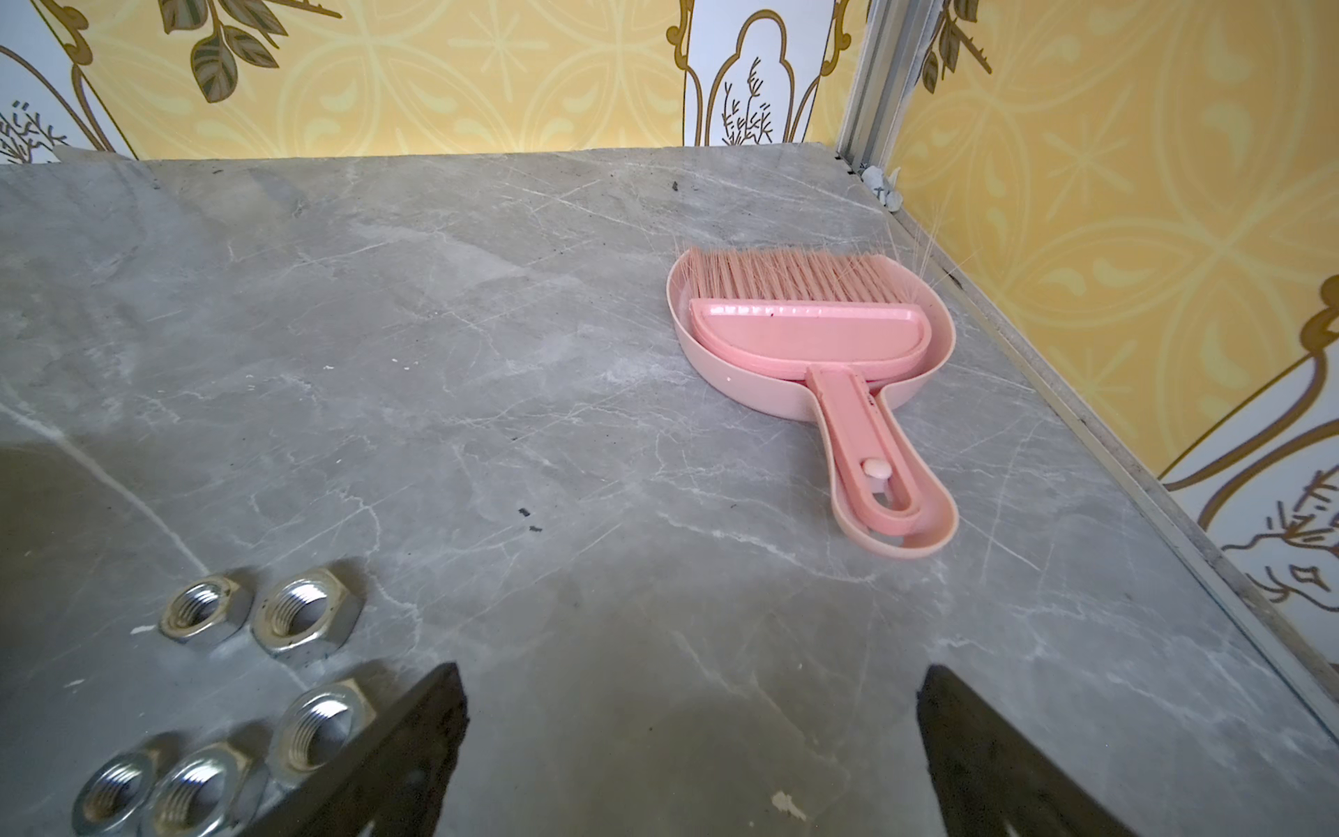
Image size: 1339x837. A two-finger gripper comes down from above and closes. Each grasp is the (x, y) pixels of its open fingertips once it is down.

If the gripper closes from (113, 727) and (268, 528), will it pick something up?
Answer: Yes

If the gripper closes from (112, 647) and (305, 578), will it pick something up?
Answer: No

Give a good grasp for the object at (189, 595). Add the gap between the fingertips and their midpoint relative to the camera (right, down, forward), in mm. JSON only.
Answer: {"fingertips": [[142, 686], [271, 555]], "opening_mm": 42, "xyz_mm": [-155, 59, 154]}

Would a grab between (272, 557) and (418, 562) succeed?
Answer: No

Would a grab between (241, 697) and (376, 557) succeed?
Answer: Yes

